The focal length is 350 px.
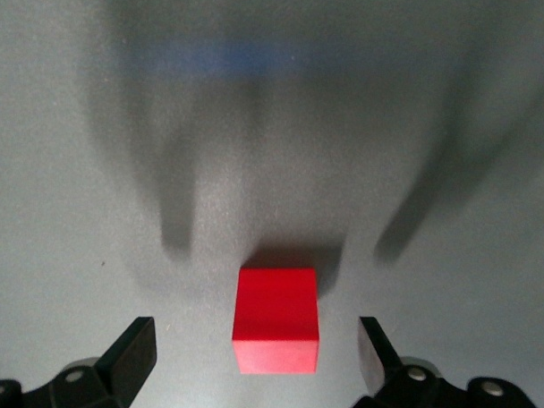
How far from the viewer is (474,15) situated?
0.10 metres

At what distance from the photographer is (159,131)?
122 millimetres

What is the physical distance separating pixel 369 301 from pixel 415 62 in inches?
4.72

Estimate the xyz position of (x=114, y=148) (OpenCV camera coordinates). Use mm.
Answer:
(-58, -20, 126)

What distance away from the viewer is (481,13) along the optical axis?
0.10m

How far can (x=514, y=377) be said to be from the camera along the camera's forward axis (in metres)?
0.22

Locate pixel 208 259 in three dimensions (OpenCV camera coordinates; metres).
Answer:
(-0.030, 0.026, 0.162)

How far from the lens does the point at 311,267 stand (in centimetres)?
16.2

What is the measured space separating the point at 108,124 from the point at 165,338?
5.45 inches

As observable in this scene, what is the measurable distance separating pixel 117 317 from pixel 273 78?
160mm

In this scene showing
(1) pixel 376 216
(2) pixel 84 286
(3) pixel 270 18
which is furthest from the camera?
(2) pixel 84 286

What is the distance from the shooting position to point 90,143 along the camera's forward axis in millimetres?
125

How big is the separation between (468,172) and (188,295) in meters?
0.14

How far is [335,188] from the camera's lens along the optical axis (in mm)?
135

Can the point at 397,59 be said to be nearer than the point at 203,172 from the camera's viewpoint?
Yes

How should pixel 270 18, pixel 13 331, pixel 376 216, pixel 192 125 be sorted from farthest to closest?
pixel 13 331 > pixel 376 216 > pixel 192 125 > pixel 270 18

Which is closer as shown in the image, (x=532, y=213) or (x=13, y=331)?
(x=532, y=213)

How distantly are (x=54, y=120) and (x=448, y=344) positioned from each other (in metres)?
0.23

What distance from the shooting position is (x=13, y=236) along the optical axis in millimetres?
156

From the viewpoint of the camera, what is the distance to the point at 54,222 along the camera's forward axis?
0.15 m

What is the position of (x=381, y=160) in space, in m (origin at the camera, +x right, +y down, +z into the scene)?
(0.040, -0.016, 0.126)

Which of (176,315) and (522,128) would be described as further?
(176,315)
